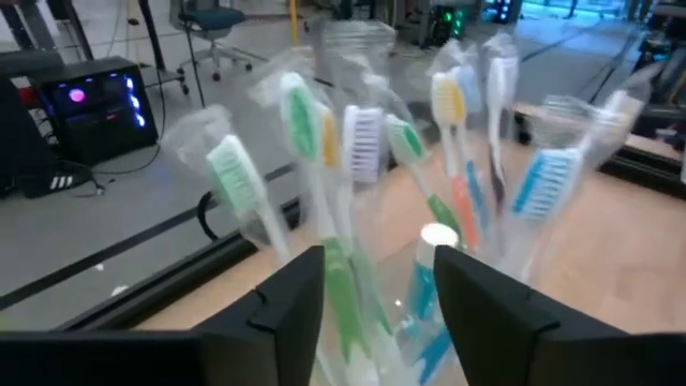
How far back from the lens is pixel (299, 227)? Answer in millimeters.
338 mm

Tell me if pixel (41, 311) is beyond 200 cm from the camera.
no

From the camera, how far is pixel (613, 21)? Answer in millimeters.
4351 mm

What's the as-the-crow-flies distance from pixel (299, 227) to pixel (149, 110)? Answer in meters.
2.114 m

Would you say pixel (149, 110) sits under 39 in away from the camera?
no

